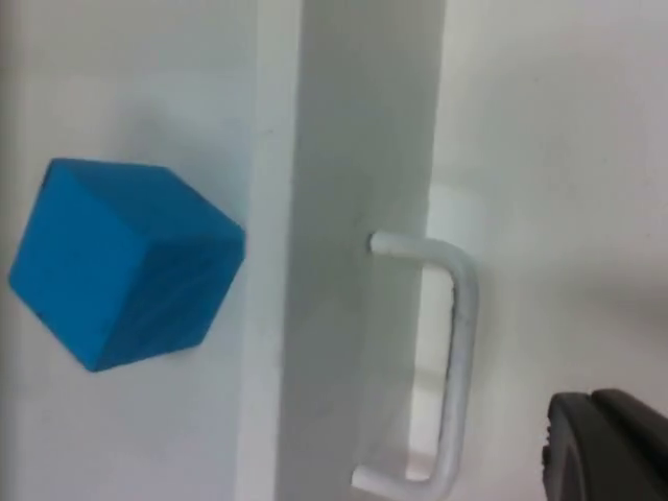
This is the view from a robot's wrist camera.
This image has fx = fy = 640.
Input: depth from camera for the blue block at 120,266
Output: 18.8 centimeters
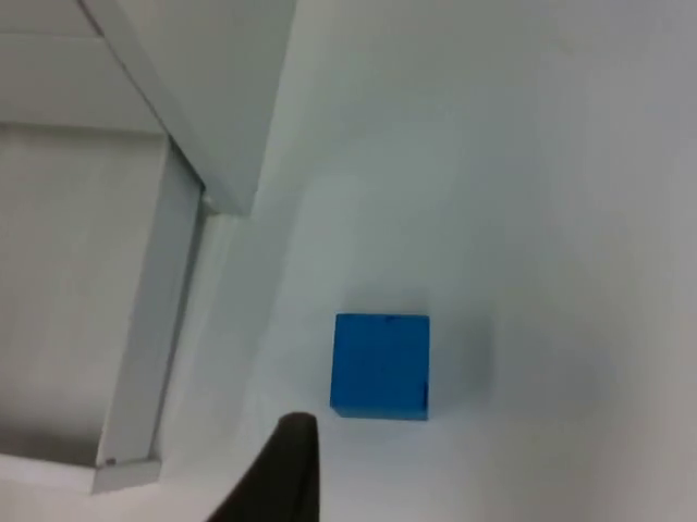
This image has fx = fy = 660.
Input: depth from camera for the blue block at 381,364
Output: 34.2 centimeters
